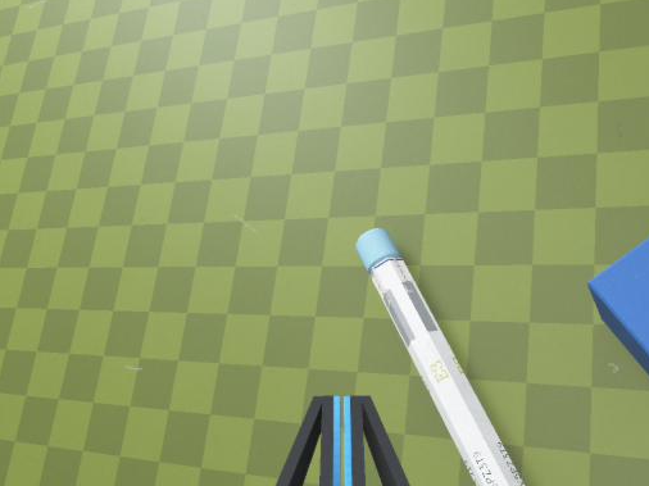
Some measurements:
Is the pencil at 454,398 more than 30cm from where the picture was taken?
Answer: No
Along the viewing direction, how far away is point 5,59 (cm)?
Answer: 31.2
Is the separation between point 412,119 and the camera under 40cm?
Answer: Yes
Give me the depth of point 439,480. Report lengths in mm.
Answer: 174
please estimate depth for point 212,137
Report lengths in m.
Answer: 0.244
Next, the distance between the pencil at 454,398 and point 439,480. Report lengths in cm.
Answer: 2.2
